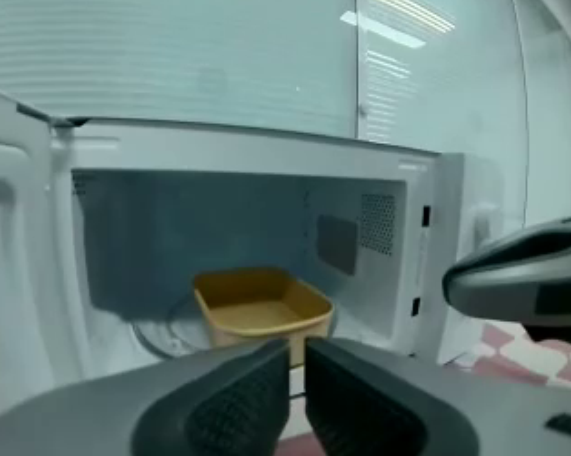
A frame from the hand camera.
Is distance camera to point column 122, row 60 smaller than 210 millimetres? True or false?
False.
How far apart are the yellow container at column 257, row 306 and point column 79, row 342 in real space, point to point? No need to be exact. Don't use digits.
Two hundred nineteen millimetres.
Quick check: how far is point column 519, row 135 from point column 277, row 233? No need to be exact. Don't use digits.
One thousand three hundred sixty-four millimetres.
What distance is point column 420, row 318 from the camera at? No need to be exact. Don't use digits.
Two hundred eighty-six millimetres.
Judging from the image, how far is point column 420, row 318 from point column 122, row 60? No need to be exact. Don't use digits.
Six hundred sixty-seven millimetres.
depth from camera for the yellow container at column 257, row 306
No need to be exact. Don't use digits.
Three hundred forty-one millimetres.
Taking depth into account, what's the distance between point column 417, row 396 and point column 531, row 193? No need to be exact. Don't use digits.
One thousand six hundred ninety-one millimetres.
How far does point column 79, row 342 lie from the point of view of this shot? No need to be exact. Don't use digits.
One hundred forty-five millimetres.
